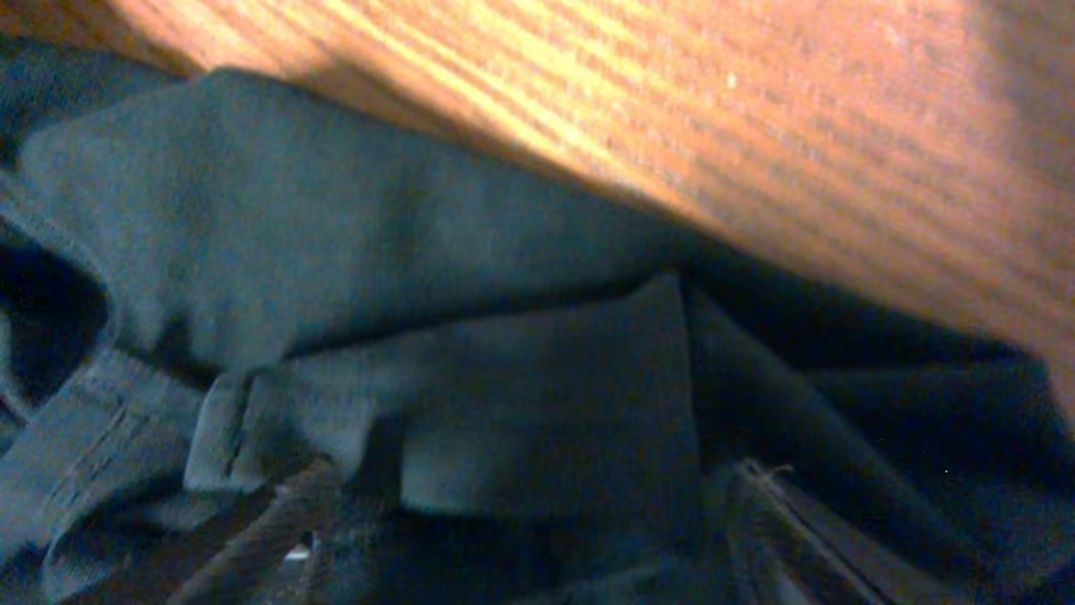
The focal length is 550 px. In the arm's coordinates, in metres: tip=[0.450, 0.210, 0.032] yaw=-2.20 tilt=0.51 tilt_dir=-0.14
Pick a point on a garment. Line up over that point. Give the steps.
Garment: pixel (299, 284)
Going straight down, the gripper lands at: (531, 499)
Offset right in the picture: about -0.063 m
Offset up in the picture: about 0.038 m
Picture right, in the arm's axes = (cos(yaw), sin(yaw)) = (cos(-2.20), sin(-2.20)) = (-0.589, -0.808)
Picture up, in the arm's axes = (-sin(yaw), cos(yaw)) = (0.808, -0.589)
Move = offset right * picture right + offset up * picture up = -0.063 * (-0.589, -0.808) + 0.038 * (0.808, -0.589) = (0.068, 0.029) m
Target = tip + move = (0.450, 0.210) + (0.068, 0.029) = (0.518, 0.239) m
Distance to move = sqrt(0.068^2 + 0.029^2) = 0.074 m
Lined up before the move (within 0.02 m)? 0.074 >= 0.02, so no
